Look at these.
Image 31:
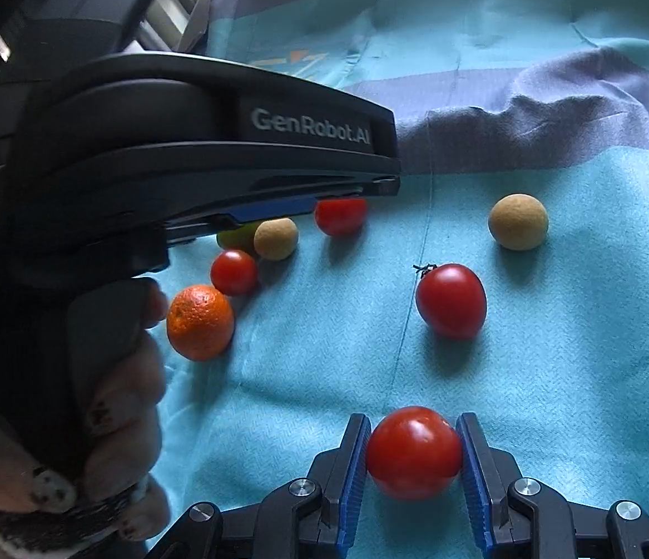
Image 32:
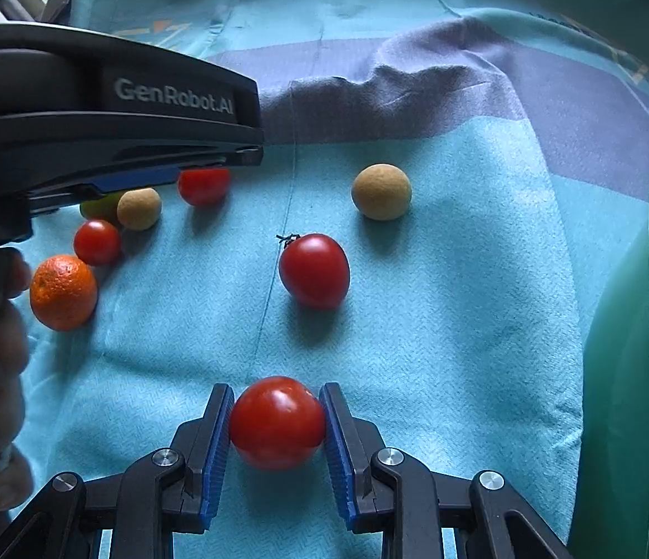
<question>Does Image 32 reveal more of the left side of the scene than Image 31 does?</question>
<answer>no</answer>
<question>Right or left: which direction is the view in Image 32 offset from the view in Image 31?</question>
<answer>right</answer>
